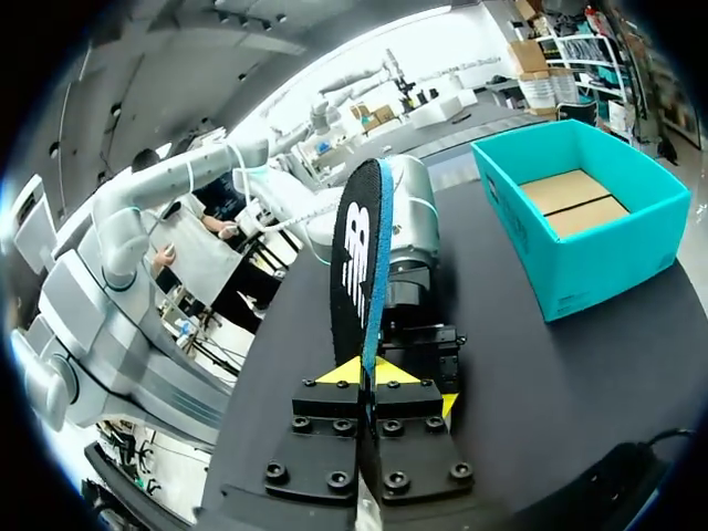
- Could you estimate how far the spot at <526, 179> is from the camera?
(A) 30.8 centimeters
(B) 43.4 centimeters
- B
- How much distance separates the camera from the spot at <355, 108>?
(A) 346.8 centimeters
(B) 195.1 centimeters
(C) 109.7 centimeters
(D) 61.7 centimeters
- A
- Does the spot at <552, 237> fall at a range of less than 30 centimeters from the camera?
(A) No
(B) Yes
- B
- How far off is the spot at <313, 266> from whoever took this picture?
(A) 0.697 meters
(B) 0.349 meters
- A
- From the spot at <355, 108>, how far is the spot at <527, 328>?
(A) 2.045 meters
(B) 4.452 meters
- B
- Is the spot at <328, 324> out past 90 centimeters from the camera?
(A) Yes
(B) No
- B
